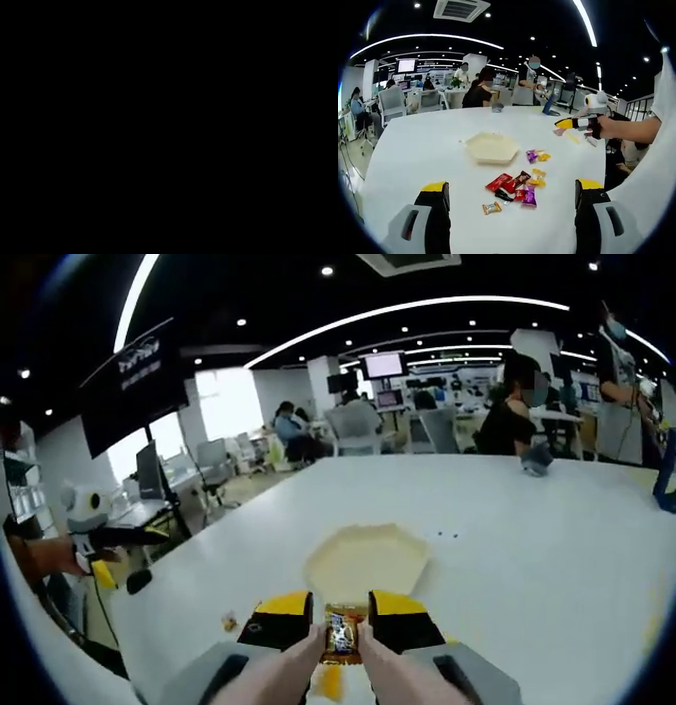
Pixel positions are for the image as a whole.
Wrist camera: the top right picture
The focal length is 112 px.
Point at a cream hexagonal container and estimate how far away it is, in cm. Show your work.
Location: (491, 147)
Endpoints: (466, 147), (518, 149)
Size in pixels = sqrt((518 - 466)^2 + (149 - 147)^2) = 52 px
True size ≈ 20.6 cm
Distance from the camera = focal length * true size / size in pixels = 112 * 20.6 / 52 = 44.4 cm
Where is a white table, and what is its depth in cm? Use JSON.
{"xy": [417, 148], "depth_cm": 34.8}
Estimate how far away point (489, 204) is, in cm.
23.2
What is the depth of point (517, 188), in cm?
29.3
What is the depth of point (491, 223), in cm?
18.4
